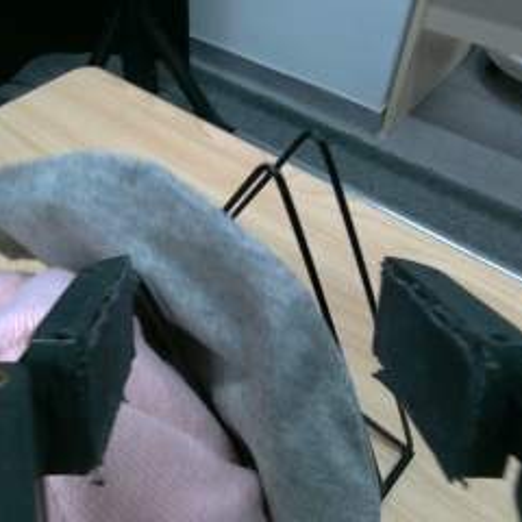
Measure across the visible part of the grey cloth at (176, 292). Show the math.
Actual size ~ 14.2 cm
Opposite edges: (38, 161), (378, 485)
Size in pixels = sqrt((378 - 38)**2 + (485 - 161)**2) = 470 px
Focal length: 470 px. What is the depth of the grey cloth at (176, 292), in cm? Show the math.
Distance from the camera = focal length * actual size / size in pixels = 470 * 14.2 / 470 = 14.2 cm
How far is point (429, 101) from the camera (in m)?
1.50
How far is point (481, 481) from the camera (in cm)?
26.2
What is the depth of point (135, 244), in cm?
14.1
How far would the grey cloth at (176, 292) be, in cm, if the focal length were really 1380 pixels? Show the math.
Distance from the camera = focal length * actual size / size in pixels = 1380 * 14.2 / 470 = 41.7 cm
